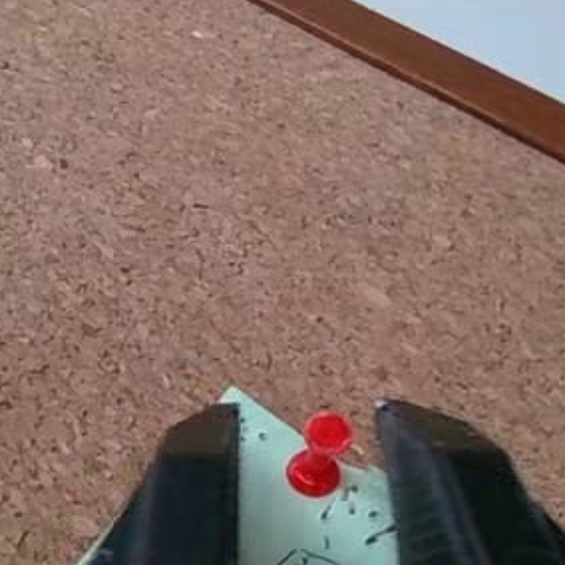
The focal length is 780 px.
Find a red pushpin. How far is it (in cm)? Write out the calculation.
Pixel: (313, 472)
Edge pixels: (304, 494), (340, 417)
Span in the image = sqrt((340 - 304)^2 + (494 - 417)^2) = 85 px
Real span: about 1.2 cm
Depth = focal length * real span / span in the image = 780 * 1.2 / 85 = 11.0 cm
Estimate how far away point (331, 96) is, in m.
0.172
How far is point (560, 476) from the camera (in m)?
0.117
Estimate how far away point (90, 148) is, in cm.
15.2
